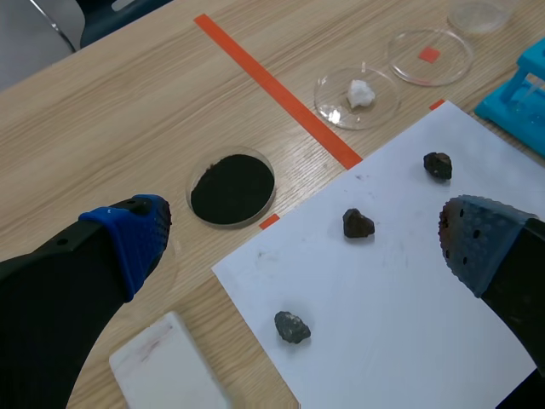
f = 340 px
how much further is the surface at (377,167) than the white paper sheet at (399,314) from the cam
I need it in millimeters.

63mm

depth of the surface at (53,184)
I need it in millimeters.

366mm

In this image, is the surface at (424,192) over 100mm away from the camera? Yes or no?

yes

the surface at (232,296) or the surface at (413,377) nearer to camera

the surface at (413,377)

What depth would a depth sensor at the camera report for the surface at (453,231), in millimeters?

101mm

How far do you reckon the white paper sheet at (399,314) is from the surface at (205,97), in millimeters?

314mm

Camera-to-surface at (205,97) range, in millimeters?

399mm

